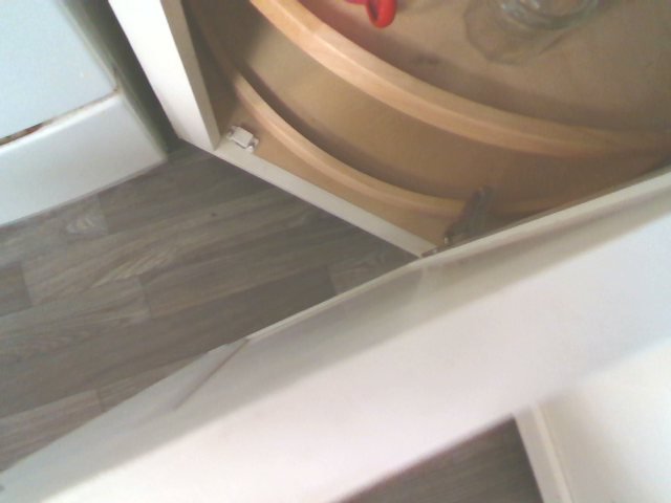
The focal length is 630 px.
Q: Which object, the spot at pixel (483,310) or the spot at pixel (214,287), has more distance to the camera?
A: spot at pixel (214,287)
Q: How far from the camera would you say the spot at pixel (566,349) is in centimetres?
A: 11.0
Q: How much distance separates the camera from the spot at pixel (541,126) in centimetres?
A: 47.0
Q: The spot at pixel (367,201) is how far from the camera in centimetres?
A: 83.1
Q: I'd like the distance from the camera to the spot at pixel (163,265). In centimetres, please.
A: 89.1
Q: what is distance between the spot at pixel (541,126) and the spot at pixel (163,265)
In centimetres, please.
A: 58.6
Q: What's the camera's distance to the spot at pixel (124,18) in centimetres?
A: 48.0
